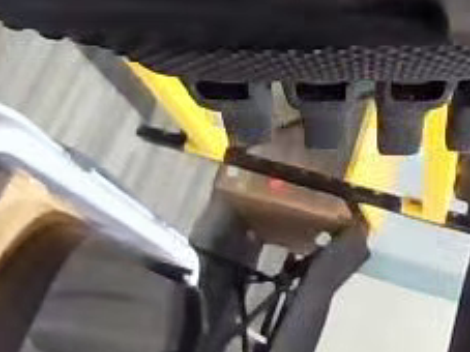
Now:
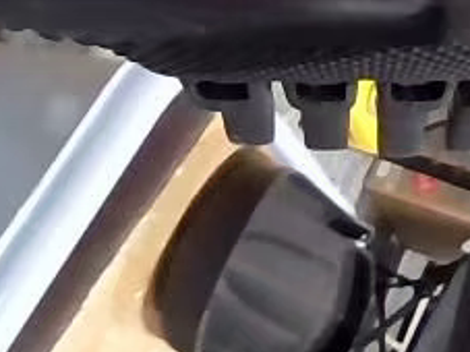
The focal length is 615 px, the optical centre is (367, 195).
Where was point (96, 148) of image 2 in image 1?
out of view
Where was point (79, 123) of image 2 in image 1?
out of view
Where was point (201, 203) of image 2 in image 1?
out of view
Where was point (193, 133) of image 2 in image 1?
out of view
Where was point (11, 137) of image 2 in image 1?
out of view
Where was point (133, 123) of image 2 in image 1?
out of view
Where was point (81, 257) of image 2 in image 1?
out of view
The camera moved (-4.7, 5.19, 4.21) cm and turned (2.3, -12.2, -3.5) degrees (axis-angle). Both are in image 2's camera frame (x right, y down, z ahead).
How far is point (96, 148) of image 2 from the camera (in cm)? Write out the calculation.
Match in image 1: out of view, so can't triangulate
Depth by eye: about 34.0 cm
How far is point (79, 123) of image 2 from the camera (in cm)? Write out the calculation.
Match in image 1: out of view, so can't triangulate
Depth by eye: about 34.1 cm
